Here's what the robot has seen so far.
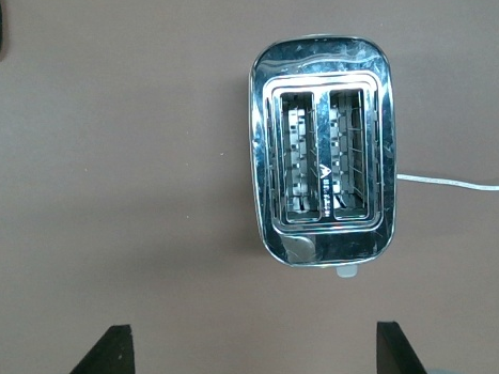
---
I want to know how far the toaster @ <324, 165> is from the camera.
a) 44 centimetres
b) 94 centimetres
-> a
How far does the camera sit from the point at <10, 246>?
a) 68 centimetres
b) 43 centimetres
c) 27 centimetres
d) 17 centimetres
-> a
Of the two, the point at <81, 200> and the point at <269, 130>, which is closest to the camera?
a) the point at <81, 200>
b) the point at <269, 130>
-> b
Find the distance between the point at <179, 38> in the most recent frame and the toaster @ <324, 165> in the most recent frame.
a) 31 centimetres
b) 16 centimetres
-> a
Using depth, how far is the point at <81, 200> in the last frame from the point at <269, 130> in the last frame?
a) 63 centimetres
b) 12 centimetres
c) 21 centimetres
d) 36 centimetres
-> d
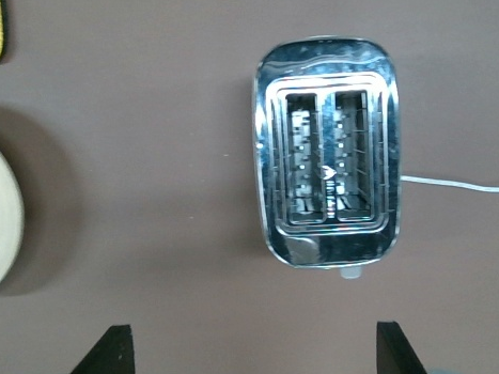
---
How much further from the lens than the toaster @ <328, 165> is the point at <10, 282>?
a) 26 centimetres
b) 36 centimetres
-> a
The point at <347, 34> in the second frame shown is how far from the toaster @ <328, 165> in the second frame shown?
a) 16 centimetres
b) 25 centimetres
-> b
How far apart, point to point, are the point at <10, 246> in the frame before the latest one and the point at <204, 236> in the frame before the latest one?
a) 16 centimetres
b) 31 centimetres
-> b
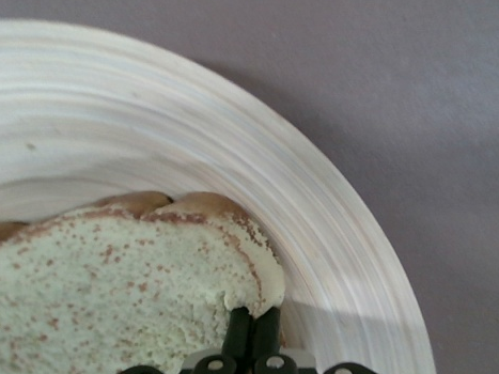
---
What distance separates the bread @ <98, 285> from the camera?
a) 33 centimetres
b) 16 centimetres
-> b
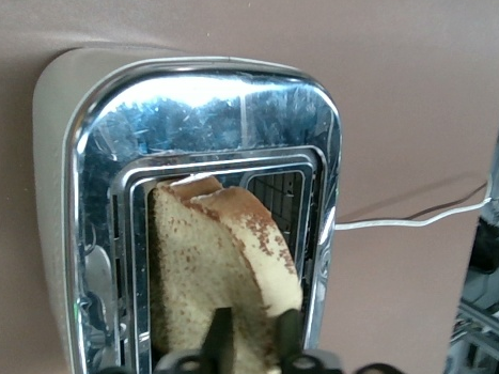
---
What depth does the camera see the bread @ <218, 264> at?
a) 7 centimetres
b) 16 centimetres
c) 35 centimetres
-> b
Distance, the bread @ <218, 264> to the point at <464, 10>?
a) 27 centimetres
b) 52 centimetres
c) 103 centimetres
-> b
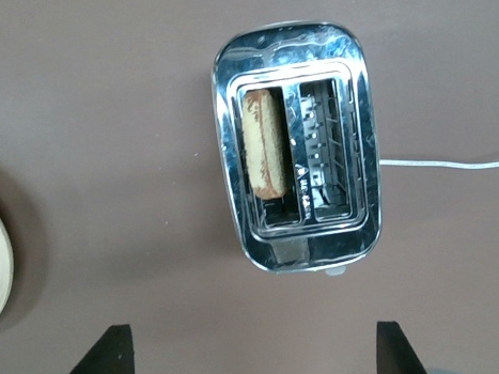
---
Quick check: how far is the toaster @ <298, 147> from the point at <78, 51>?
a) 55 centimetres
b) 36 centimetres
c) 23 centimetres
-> b
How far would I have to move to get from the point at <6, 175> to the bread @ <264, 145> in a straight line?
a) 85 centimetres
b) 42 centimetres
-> b
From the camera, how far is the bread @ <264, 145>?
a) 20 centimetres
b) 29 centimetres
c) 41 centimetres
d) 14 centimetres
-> c
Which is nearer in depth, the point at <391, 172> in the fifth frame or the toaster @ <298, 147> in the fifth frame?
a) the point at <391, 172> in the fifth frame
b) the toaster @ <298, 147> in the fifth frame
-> b
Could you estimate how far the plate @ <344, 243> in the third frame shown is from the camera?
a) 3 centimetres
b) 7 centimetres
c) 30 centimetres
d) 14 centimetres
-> d
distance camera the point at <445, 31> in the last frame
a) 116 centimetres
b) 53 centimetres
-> b
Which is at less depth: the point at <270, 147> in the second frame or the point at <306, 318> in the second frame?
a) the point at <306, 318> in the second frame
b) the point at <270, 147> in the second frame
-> b
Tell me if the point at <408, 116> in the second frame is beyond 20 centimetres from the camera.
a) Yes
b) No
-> a
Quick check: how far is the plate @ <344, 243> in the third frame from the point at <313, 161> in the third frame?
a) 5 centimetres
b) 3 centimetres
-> b
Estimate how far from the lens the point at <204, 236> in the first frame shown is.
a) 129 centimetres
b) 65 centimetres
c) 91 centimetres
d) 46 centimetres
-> b
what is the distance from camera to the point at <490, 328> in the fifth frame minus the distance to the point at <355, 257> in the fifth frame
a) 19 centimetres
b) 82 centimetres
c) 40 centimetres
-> a
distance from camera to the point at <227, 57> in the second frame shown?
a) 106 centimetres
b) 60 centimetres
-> b
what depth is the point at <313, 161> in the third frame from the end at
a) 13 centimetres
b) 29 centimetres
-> a
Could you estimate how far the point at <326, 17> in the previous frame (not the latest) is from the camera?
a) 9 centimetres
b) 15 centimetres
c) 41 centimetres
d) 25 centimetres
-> c
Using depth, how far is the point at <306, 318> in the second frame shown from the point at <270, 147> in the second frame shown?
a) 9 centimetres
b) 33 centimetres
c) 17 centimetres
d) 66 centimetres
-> b
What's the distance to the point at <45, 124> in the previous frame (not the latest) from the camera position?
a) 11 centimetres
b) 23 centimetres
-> b
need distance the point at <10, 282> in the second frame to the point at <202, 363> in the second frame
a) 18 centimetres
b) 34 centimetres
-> b
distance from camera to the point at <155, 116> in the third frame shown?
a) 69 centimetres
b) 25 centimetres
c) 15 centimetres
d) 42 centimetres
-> c
